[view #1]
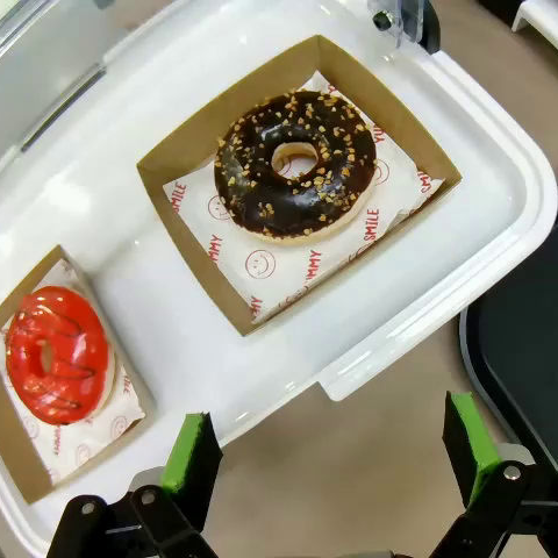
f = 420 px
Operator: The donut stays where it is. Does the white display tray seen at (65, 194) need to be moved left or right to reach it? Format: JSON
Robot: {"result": "right"}
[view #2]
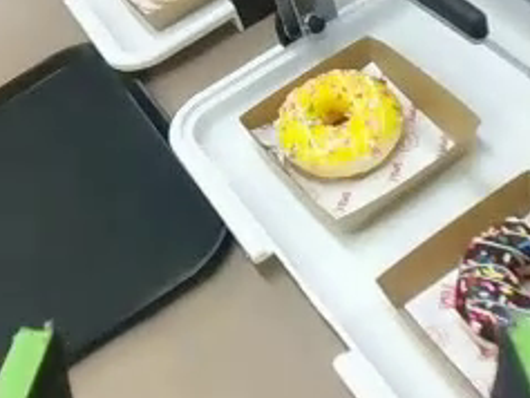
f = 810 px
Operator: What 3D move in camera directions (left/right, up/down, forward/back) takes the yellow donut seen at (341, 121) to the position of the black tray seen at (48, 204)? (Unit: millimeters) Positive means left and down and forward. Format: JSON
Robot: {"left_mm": 240, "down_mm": 74, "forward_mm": 68}
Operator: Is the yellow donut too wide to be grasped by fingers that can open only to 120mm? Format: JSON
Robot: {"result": false}
